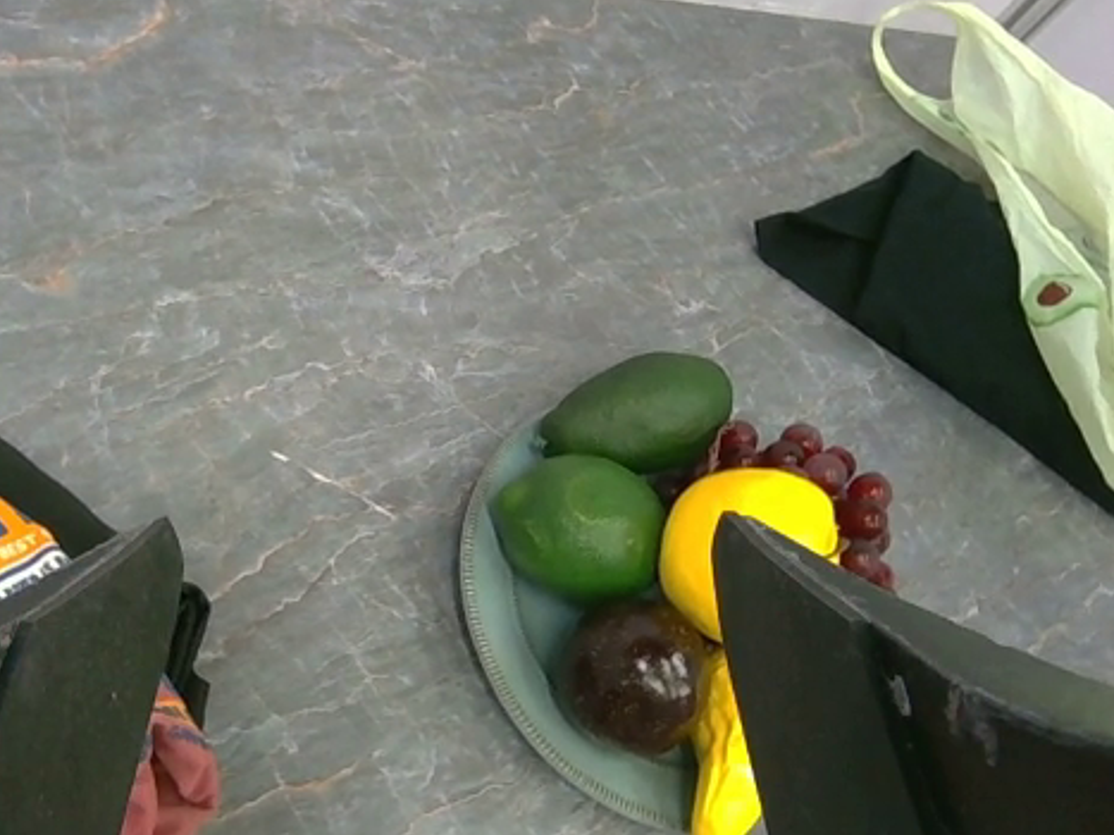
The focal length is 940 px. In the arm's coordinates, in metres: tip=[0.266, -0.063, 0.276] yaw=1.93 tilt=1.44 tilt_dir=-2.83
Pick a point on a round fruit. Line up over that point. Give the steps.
Round fruit: pixel (580, 521)
Spot straight below the gripper: (247, 812)
Offset right in the image: about 0.121 m
Offset up in the image: about 0.113 m
Image right, in the arm's axes = (cos(yaw), sin(yaw)) = (cos(1.93), sin(1.93)) = (-0.352, 0.936)
Image up, in the arm's axes = (-sin(yaw), cos(yaw)) = (-0.936, -0.352)
Move = offset right * image right + offset up * image up = 0.121 * (-0.352, 0.936) + 0.113 * (-0.936, -0.352) = (-0.148, 0.073) m
Target = tip + move = (0.266, -0.063) + (-0.148, 0.073) = (0.118, 0.010) m
Length of the move = sqrt((-0.148)^2 + 0.073^2) = 0.165 m
Lined up before the move (within 0.02 m)? 0.165 >= 0.02, so no
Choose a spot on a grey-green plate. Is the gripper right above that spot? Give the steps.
Grey-green plate: pixel (518, 623)
Spot straight below the gripper: (247, 812)
Offset right in the image: about 0.112 m
Offset up in the image: about 0.084 m
Image right, in the arm's axes = (cos(yaw), sin(yaw)) = (cos(1.93), sin(1.93)) = (-0.352, 0.936)
Image up, in the arm's axes = (-sin(yaw), cos(yaw)) = (-0.936, -0.352)
Move = offset right * image right + offset up * image up = 0.112 * (-0.352, 0.936) + 0.084 * (-0.936, -0.352) = (-0.118, 0.075) m
Target = tip + move = (0.266, -0.063) + (-0.118, 0.075) = (0.148, 0.012) m
Length of the move = sqrt((-0.118)^2 + 0.075^2) = 0.140 m
Lined up (within 0.02 m)? 0.140 >= 0.02, so no
